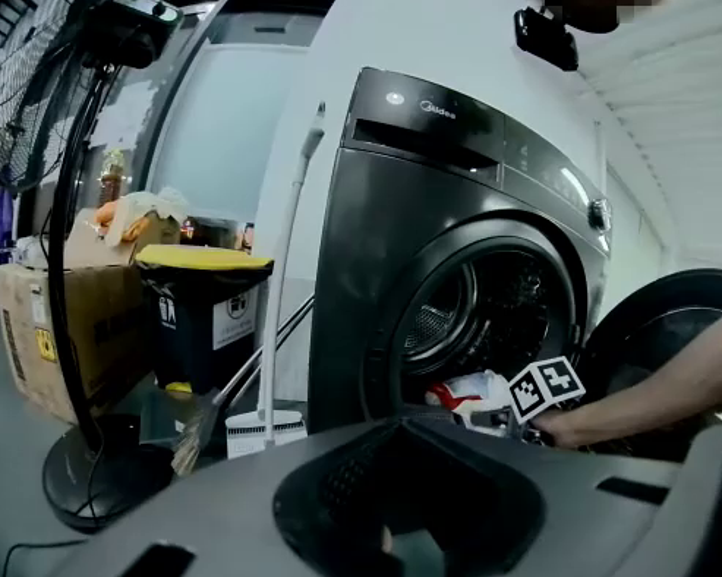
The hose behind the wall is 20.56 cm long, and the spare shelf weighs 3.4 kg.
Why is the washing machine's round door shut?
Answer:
It isn't shut; it's open
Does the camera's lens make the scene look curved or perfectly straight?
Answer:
Curved, like a wide-angle lens
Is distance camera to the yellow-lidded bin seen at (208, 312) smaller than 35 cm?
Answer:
No
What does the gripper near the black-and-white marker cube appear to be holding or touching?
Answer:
A red and white item
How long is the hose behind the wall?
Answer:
20.56 cm
